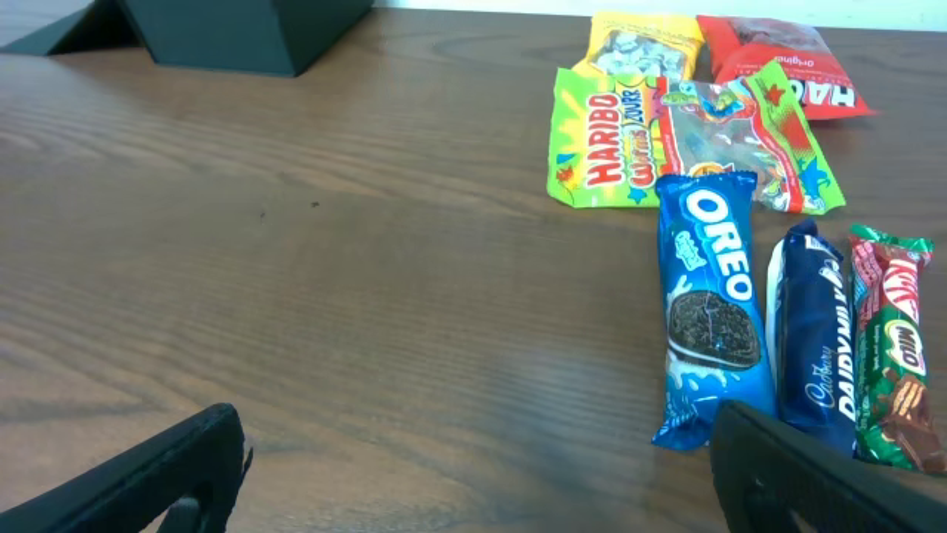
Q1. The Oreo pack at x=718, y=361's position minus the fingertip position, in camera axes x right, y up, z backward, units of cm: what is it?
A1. (10.3, -0.5, -10.1)

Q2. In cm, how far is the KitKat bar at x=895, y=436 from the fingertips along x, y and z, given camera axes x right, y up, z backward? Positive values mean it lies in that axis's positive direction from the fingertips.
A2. (17.8, -3.7, -10.4)

